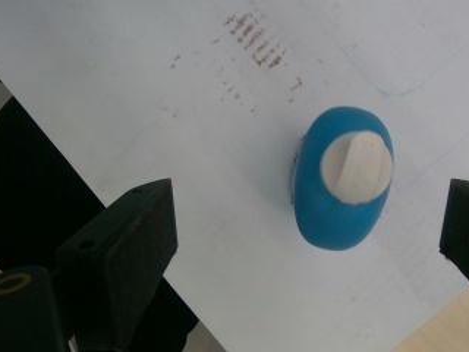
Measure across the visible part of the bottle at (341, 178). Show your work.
True size ~ 8.1 cm
Edges: (319, 245), (364, 110)
Size in pixels = sqrt((364 - 319)**2 + (245 - 110)**2) = 142 px
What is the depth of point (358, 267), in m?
0.337
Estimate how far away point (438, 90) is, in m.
0.334
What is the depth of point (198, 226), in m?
0.341
